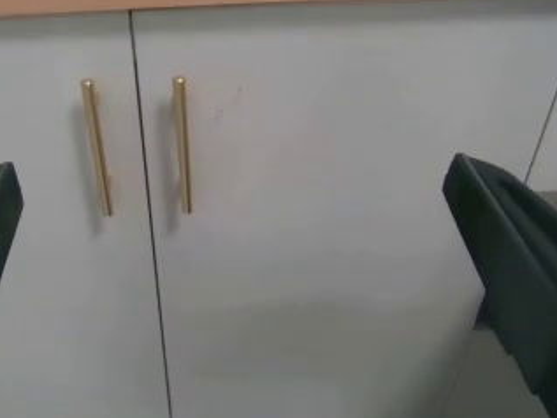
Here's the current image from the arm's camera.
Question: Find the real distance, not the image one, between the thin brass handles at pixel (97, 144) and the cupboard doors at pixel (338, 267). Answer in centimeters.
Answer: roughly 32.5 cm

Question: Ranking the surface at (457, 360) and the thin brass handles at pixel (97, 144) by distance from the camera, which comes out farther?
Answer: My answer is the surface at (457, 360).

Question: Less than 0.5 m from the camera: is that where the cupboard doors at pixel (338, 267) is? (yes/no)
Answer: No.

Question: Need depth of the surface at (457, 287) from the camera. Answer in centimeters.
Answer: Maybe 74.4 cm.

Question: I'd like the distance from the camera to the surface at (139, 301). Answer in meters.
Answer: Depth: 0.661 m.

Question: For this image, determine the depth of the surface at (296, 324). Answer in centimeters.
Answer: It's about 73.5 cm away.

